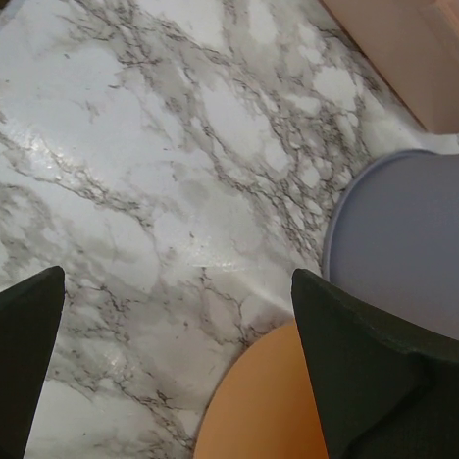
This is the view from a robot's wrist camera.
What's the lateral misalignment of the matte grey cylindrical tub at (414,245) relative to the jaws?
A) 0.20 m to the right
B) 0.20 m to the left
A
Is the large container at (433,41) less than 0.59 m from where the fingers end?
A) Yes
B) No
A
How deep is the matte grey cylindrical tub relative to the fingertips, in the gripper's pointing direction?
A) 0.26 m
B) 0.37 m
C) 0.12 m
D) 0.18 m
C
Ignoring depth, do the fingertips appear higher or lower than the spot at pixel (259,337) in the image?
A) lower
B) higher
B
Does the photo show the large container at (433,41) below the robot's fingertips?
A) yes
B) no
B
